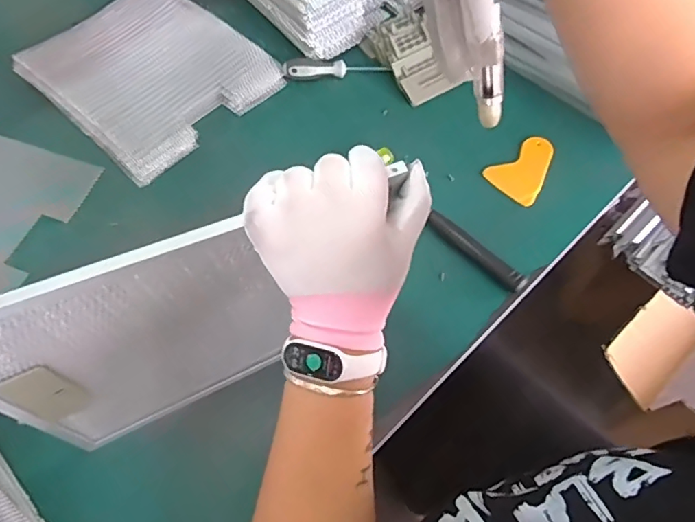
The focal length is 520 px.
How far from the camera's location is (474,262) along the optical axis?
58.7cm

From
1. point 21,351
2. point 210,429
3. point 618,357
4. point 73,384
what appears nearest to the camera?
point 21,351

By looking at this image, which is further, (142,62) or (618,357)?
(618,357)

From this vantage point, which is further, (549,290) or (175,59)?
(549,290)

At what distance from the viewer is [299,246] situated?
0.324m

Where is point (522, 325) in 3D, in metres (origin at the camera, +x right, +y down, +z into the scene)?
(0.429, 0.159, 1.278)

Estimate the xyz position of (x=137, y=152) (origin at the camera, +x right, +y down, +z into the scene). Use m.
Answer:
(-0.271, -0.139, 0.673)

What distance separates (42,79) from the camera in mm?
733

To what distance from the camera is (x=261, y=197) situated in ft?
1.056

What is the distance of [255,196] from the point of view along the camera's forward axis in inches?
12.67

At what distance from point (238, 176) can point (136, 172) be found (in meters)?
0.128

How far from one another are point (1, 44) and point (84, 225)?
1.902 ft

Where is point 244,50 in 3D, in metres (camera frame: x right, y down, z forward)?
(-0.149, -0.304, 0.755)

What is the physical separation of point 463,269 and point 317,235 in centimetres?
30.8

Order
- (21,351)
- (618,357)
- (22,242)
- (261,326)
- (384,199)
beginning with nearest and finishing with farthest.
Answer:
(384,199) < (21,351) < (261,326) < (22,242) < (618,357)

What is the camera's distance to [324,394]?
342 millimetres

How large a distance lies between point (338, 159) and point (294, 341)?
12.5cm

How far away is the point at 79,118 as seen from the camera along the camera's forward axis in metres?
0.703

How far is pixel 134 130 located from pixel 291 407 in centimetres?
49.0

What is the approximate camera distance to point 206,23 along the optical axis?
78.1 cm

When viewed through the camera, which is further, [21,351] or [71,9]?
[71,9]

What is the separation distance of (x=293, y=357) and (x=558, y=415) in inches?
19.42

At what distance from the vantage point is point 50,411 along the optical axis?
43.1 cm
